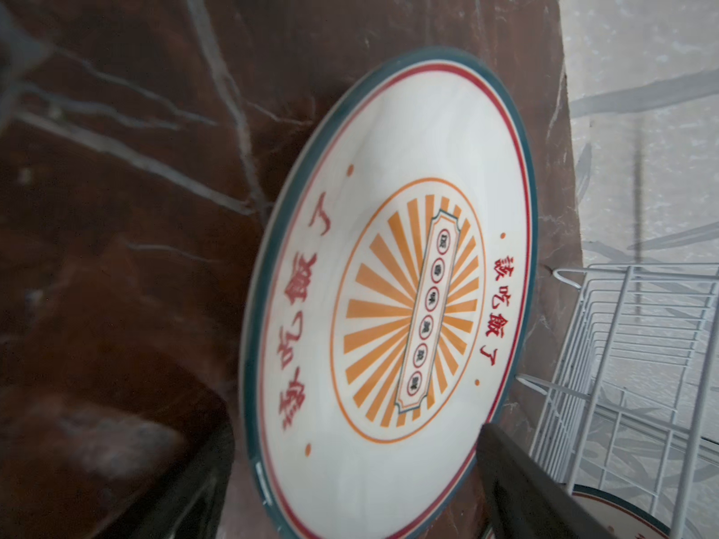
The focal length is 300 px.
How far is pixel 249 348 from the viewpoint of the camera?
7.2 cm

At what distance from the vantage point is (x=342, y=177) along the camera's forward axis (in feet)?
0.305

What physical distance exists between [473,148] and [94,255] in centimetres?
14.5

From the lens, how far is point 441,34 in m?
0.140

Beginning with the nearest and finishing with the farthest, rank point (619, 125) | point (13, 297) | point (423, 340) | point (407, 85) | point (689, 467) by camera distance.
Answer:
point (13, 297)
point (407, 85)
point (423, 340)
point (689, 467)
point (619, 125)

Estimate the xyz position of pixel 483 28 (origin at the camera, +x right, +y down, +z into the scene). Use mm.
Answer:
(67, -121, 164)

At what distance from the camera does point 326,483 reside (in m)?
0.110

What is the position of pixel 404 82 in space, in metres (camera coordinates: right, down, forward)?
(0.014, -0.056, 0.097)

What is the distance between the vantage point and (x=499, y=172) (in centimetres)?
16.1

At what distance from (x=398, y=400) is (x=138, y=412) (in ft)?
0.354

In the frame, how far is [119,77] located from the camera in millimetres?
66

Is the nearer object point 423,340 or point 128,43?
point 128,43

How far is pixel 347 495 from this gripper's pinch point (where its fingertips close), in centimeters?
3.9

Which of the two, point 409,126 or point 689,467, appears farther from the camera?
point 689,467

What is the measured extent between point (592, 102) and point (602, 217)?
0.506ft

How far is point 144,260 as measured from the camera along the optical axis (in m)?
0.075

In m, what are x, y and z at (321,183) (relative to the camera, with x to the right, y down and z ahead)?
(-0.010, -0.023, 0.084)

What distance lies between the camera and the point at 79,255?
6.6 cm

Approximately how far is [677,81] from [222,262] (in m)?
0.385

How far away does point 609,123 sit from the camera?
0.310 metres

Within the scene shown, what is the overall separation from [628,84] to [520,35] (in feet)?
0.547

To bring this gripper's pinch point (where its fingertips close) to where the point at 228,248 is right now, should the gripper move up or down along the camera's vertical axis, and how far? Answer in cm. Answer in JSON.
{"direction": "up", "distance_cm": 5.6}

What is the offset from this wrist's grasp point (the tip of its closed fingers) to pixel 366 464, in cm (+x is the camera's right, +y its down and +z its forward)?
(0.5, 2.8, 3.5)

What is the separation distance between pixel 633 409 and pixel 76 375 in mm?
1059

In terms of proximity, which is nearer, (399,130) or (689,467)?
(399,130)

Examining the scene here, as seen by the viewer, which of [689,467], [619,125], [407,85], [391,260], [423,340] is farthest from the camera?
[619,125]

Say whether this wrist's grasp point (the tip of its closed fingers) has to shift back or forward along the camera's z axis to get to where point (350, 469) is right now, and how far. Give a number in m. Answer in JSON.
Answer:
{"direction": "forward", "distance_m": 0.027}
